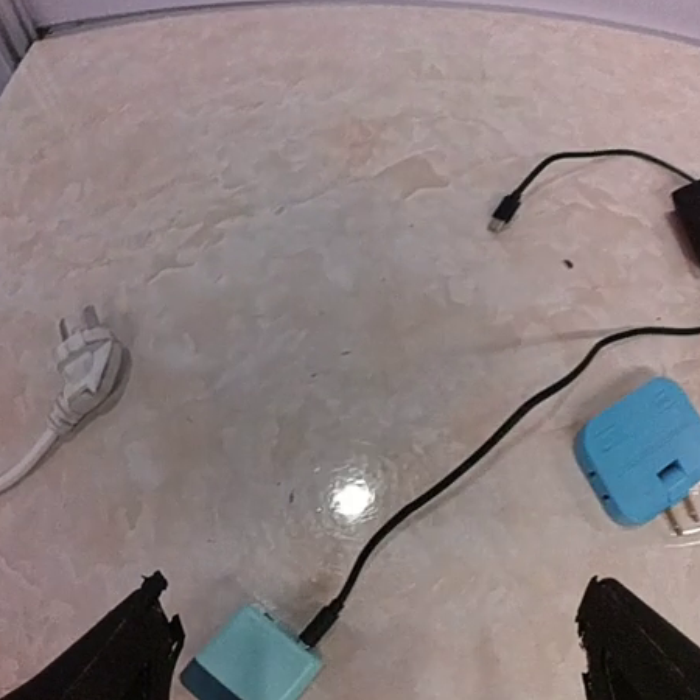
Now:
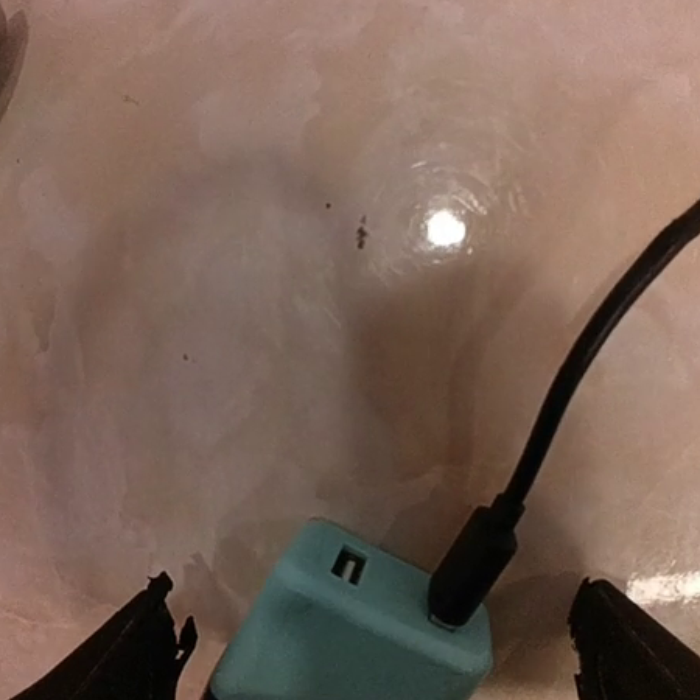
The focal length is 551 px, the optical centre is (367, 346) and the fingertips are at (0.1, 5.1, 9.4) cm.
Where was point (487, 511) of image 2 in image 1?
[328, 607]
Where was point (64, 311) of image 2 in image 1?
[147, 512]
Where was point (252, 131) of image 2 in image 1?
[248, 447]
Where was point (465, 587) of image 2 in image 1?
[315, 634]
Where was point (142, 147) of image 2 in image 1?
[194, 443]
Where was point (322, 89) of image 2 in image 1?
[279, 433]
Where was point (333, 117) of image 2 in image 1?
[282, 446]
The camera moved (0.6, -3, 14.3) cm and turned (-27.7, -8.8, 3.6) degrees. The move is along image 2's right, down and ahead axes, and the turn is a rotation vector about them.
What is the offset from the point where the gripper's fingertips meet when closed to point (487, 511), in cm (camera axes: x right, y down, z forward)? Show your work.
Match in image 1: (328, 607)
Lens distortion: too large to triangulate
Depth by eye ≈ 8.9 cm
Right of the camera ≈ 2.0 cm
Down from the camera ≈ 2.8 cm
Offset = (right, down, depth) − fingertips = (2.0, 2.8, 8.9) − (0.1, 5.1, 9.4) = (1.9, -2.3, -0.5) cm
If I closed now, would that point be between the fingertips? no
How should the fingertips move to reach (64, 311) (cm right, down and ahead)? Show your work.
Match in image 1: (147, 512)
Lens distortion: large, but it has little effect on this depth
Without the rotation = (147, 512) rotated by (27.7, 8.8, -3.6) degrees = (248, 248)
Disparity in x = 248 − 64 = 184 px
Pixels from centre = 248 − 367 = -119 px
Depth = (focal length × move right − pixels from centre × move ahead) / disparity = (551 × 0.6 − (-119) × 14.3) / 184 = (330.6 − (-1701.7)) / 184 = 2032.3 / 184 = 11.0 cm
Right of the camera ≈ -6.8 cm
Down from the camera ≈ -0.8 cm
Offset = (right, down, depth) − fingertips = (-6.8, -0.8, 11.0) − (0.1, 5.1, 9.4) = (-6.9, -5.9, 1.6) cm
If I closed now, would that point be between the fingertips? no
